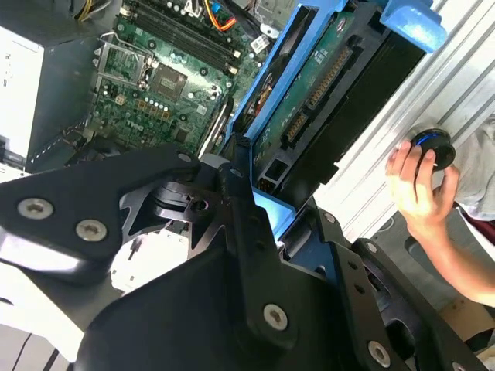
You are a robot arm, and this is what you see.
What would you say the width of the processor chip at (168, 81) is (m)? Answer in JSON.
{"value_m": 0.04}

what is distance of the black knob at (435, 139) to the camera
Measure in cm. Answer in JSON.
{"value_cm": 44}

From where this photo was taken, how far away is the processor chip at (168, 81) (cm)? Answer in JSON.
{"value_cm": 43}

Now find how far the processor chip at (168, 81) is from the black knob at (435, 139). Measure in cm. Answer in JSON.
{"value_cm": 39}

